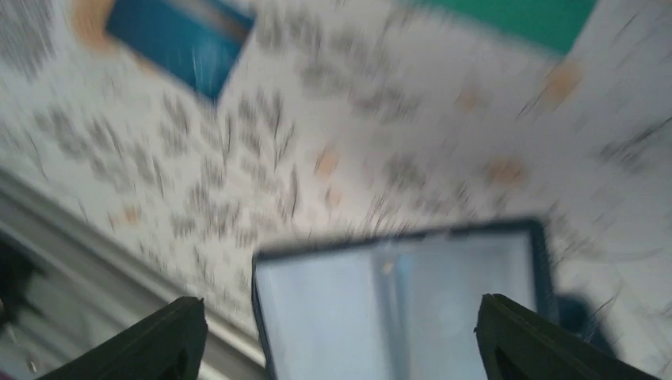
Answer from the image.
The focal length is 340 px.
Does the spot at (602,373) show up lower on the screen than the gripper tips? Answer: Yes.
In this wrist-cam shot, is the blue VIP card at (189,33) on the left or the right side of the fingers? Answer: Left.
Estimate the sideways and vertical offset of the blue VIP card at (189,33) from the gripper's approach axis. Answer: 9 centimetres to the left, then 7 centimetres up.
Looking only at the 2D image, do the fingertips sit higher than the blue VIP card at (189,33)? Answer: No.
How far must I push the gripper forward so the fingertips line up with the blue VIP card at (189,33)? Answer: Roughly 13 centimetres.
